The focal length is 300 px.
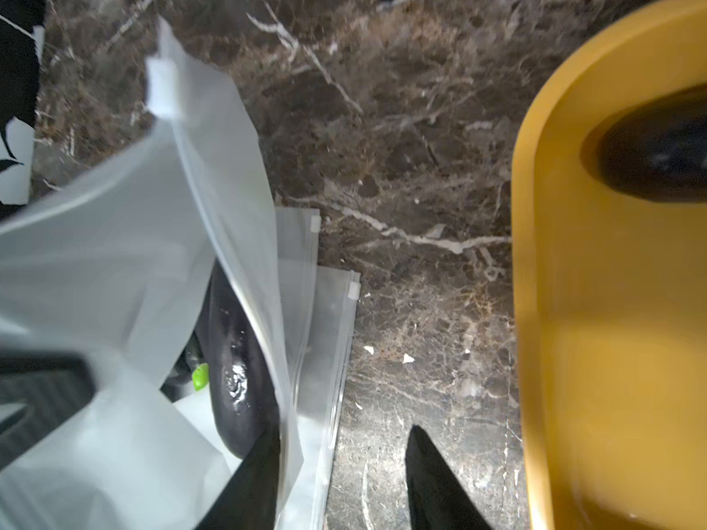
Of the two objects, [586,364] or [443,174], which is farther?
[443,174]

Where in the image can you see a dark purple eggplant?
[234,367]

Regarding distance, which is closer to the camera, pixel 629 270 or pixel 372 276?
pixel 629 270

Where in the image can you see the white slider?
(161, 87)

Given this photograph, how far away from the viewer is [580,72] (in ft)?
0.39

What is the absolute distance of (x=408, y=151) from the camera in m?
0.22

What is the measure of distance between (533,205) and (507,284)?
0.252 feet

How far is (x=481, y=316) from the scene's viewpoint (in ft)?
0.62

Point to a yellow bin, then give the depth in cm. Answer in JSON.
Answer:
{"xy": [606, 321], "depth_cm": 16.4}

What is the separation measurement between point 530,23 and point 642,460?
0.24 meters

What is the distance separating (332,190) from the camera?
237 mm

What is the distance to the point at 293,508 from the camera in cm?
22.7

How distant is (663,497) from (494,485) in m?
0.07

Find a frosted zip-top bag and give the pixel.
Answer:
[101,239]

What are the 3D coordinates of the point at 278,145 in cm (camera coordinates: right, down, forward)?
(-6.7, -9.8, 26.2)

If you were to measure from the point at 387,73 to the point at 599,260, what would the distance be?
0.18 m

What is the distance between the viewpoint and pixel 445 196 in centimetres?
20.4

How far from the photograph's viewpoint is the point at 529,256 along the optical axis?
0.12 m

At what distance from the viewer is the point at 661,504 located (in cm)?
15.0

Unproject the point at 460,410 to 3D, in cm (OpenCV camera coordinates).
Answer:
(6.7, 8.6, 18.9)

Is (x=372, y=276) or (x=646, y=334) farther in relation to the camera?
(x=372, y=276)
